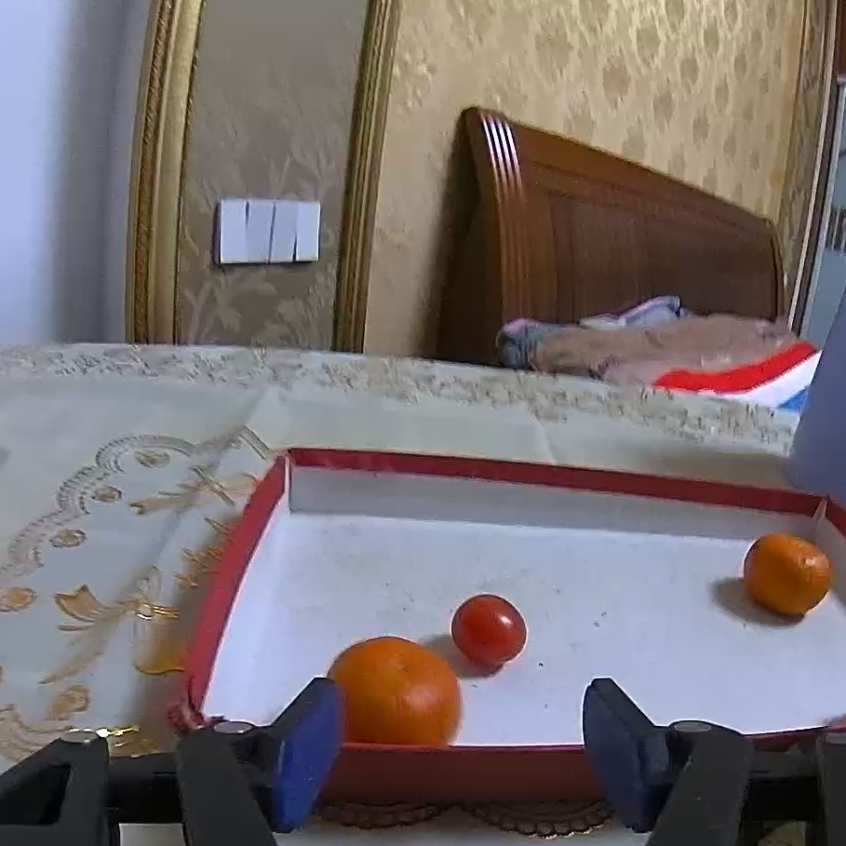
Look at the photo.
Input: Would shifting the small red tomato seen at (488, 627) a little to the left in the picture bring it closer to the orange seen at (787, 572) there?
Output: No
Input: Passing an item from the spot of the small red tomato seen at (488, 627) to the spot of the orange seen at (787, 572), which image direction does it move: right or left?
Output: Right
